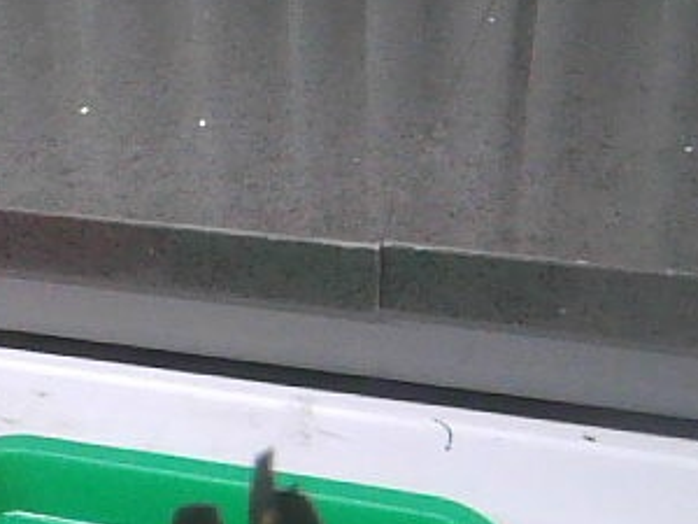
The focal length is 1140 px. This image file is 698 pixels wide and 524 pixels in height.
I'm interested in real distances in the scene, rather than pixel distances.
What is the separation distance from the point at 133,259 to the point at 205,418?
0.09m

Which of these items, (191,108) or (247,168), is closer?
(247,168)

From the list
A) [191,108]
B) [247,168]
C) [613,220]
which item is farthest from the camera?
[191,108]

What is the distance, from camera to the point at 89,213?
1.996 ft

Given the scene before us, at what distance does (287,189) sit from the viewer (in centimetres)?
64.0

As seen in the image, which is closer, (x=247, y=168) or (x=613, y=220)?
(x=613, y=220)

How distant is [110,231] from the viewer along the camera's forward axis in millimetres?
606

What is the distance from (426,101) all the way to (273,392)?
0.813ft

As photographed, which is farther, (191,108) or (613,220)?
(191,108)

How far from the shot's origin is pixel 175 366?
0.65 m

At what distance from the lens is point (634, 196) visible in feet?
2.09

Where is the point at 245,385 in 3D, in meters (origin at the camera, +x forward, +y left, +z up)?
(0.633, 0.057, -0.069)

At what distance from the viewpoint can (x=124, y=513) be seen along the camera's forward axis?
0.52m

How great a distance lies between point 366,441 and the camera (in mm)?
590

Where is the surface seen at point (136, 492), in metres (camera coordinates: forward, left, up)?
(0.514, 0.097, -0.105)

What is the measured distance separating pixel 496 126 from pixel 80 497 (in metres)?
0.36

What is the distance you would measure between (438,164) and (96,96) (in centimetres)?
25.4

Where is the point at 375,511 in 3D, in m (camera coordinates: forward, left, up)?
(0.497, -0.011, -0.107)

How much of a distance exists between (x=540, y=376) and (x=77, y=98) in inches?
14.53

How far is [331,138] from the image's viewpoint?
71.1 cm

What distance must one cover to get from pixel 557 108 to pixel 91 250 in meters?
0.32

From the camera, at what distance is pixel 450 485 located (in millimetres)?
561

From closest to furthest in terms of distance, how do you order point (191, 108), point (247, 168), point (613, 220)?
point (613, 220), point (247, 168), point (191, 108)
